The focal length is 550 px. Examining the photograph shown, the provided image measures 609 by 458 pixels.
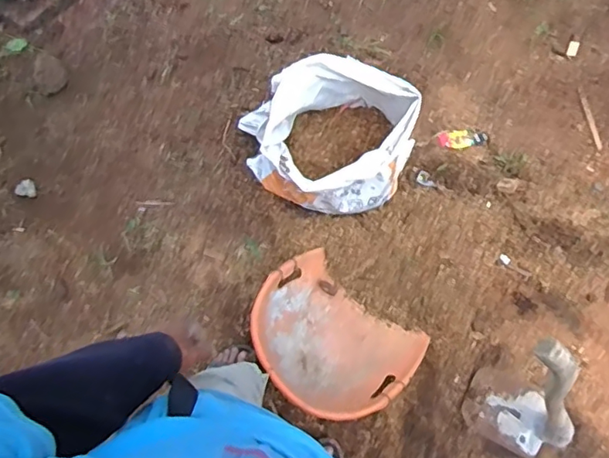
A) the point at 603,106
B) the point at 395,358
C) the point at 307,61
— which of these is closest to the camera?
the point at 307,61

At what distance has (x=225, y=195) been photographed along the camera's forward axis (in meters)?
1.494

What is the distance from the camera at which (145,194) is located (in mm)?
1520

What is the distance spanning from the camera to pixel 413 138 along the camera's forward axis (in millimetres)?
1522

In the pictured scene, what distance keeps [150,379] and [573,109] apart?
1.382 meters

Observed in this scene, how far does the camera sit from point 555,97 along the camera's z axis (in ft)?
5.085

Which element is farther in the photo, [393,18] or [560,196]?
[393,18]

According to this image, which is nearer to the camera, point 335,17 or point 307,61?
point 307,61

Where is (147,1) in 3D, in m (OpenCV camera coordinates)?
(-0.496, -0.718, 1.726)

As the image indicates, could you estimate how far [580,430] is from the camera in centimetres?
127.0

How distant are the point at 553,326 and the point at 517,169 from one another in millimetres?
417

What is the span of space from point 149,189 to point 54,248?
291 millimetres

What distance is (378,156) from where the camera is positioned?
1252 mm

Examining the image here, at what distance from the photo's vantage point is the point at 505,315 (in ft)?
4.503

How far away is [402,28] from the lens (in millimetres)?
1672

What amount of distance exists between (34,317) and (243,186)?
629 millimetres

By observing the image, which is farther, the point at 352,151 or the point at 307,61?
the point at 352,151

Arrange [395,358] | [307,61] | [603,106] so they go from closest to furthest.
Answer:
[307,61], [395,358], [603,106]

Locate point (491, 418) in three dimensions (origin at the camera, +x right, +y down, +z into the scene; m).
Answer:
(0.435, 0.442, 1.276)

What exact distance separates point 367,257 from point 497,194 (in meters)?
0.380

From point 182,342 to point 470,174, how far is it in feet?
3.337

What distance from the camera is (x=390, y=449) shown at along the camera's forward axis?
1279 mm

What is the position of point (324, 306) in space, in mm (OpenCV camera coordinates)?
(50, 198, 1396)
